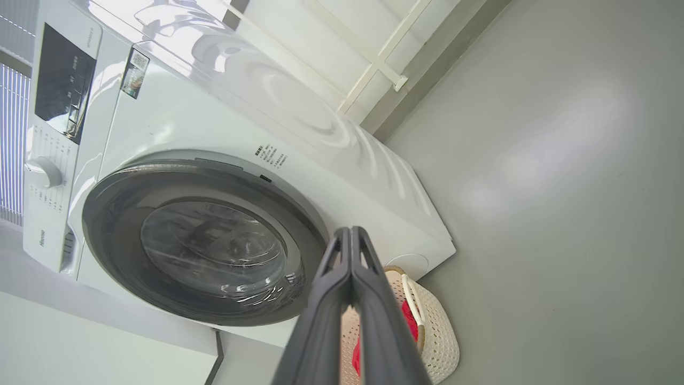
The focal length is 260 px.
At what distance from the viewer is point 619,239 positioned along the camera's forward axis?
367 mm

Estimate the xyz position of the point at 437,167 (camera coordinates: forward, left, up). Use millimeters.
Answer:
(822, -310, 73)

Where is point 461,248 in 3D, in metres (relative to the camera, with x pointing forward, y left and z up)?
(0.598, -0.282, -0.134)

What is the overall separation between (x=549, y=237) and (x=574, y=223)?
45mm

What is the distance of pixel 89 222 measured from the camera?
430 millimetres

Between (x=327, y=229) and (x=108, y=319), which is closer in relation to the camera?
(x=327, y=229)

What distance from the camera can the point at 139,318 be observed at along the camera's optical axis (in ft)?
4.831

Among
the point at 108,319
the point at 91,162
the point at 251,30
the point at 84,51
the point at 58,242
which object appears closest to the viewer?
the point at 84,51

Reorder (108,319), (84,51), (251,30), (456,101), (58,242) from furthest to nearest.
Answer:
1. (108,319)
2. (251,30)
3. (456,101)
4. (58,242)
5. (84,51)

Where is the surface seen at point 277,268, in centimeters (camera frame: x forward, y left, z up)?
(61.7, 14.5, -18.4)

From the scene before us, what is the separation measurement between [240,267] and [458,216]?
1.852 feet

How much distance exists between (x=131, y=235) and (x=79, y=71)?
288mm

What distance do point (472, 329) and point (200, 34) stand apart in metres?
0.770

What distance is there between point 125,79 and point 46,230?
40.7cm

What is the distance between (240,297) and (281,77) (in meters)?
0.542

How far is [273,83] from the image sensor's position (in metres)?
0.568

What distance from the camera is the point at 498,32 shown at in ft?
2.927

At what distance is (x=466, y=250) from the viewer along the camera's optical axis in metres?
0.585

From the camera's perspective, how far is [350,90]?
4.100 ft

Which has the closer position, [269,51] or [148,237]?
[148,237]

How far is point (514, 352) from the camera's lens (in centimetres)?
41.0

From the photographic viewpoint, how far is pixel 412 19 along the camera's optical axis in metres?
1.001

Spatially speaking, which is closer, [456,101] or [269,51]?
[456,101]
